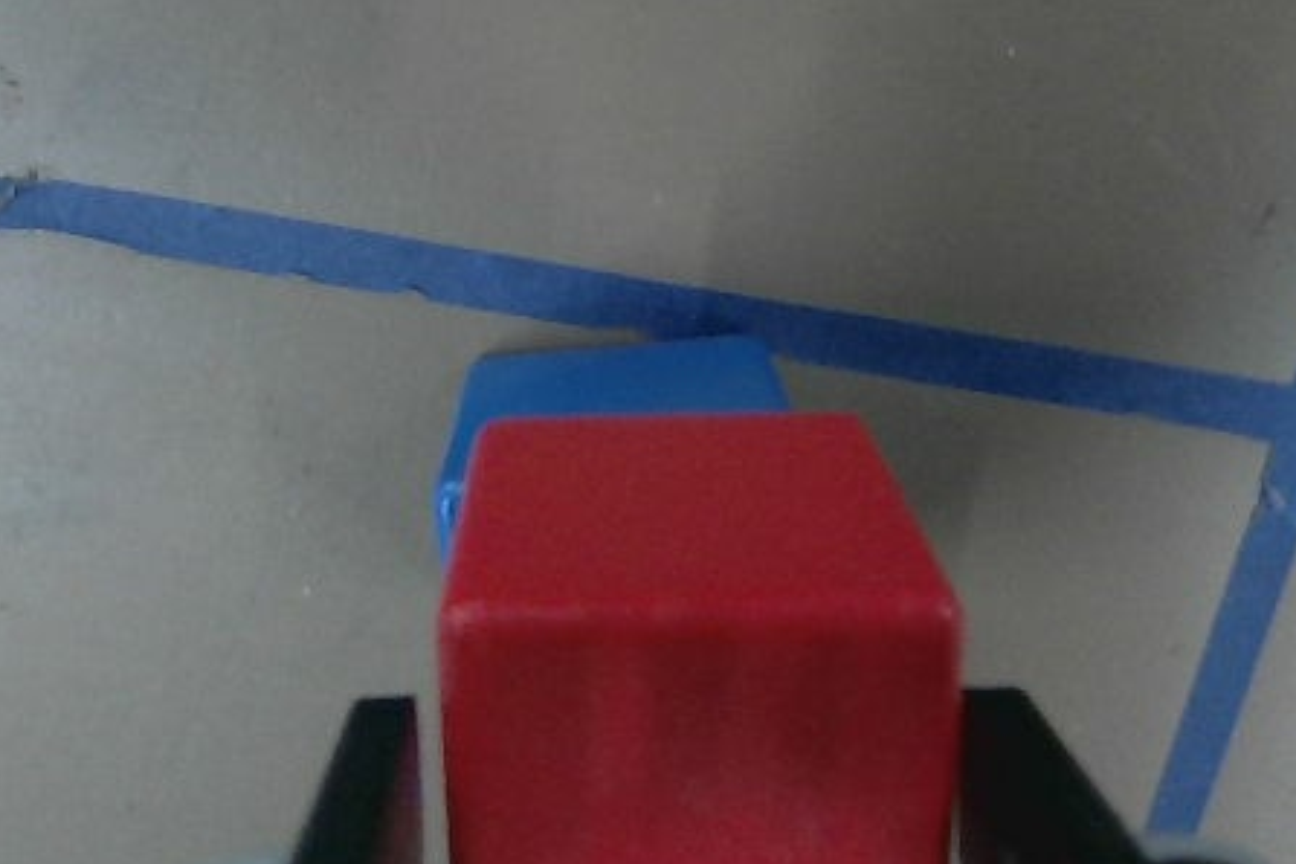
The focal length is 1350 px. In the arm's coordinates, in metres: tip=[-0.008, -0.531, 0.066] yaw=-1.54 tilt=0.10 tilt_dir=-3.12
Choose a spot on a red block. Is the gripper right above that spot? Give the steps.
Red block: pixel (700, 619)
Going straight down, the gripper lands at: (684, 757)
Gap right in the image: about -0.001 m
Gap up in the image: about 0.033 m
Image right, in the arm's axes = (cos(yaw), sin(yaw)) = (cos(-1.54), sin(-1.54)) = (0.031, -1.000)
Image up, in the arm's axes = (-sin(yaw), cos(yaw)) = (1.000, 0.031)
Move = gap right * image right + gap up * image up = -0.001 * (0.031, -1.000) + 0.033 * (1.000, 0.031) = (0.033, 0.002) m
Goal = tip + move = (-0.008, -0.531) + (0.033, 0.002) = (0.025, -0.529) m
Length of the move = sqrt(0.033^2 + 0.002^2) = 0.033 m
Lined up (within 0.02 m)? 0.033 >= 0.02, so no
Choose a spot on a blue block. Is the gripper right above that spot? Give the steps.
Blue block: pixel (726, 372)
Going straight down, the gripper lands at: (684, 757)
Gap right in the image: about 0.010 m
Gap up in the image: about 0.033 m
Image right, in the arm's axes = (cos(yaw), sin(yaw)) = (cos(-1.54), sin(-1.54)) = (0.031, -1.000)
Image up, in the arm's axes = (-sin(yaw), cos(yaw)) = (1.000, 0.031)
Move = gap right * image right + gap up * image up = 0.010 * (0.031, -1.000) + 0.033 * (1.000, 0.031) = (0.033, -0.009) m
Goal = tip + move = (-0.008, -0.531) + (0.033, -0.009) = (0.025, -0.540) m
Length of the move = sqrt(0.033^2 + (-0.009)^2) = 0.034 m
Lined up (within 0.02 m)? 0.034 >= 0.02, so no
